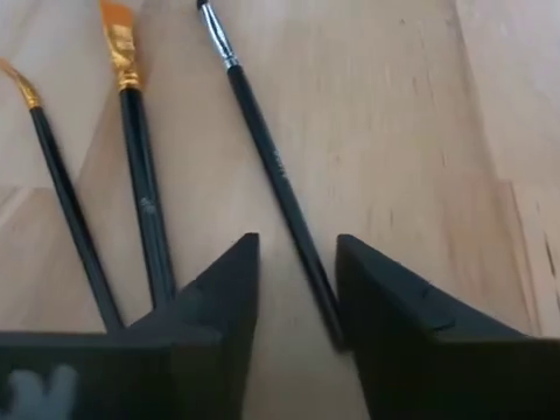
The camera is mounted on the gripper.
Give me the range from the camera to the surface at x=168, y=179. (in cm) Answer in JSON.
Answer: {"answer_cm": 12}
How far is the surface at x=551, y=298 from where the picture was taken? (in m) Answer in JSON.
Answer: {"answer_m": 0.10}
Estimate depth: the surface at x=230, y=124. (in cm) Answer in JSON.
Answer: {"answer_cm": 13}
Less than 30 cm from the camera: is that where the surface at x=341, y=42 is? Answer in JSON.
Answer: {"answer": true}
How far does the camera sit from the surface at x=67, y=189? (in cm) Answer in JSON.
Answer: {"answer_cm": 12}
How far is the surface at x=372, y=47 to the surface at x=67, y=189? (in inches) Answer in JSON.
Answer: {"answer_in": 5}
